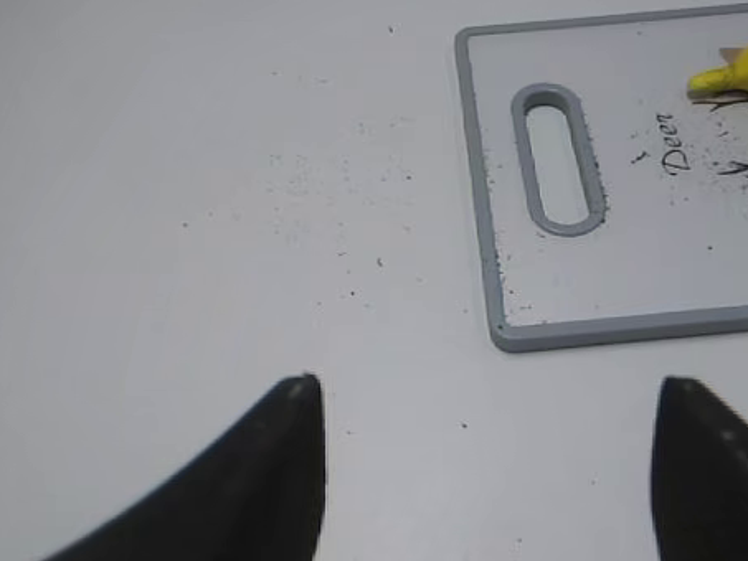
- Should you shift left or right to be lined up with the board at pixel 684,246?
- Right.
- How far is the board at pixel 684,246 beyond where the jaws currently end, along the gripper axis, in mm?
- 277 millimetres.
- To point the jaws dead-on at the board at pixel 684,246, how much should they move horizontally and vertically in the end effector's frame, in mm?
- Right by 102 millimetres, then down by 81 millimetres.
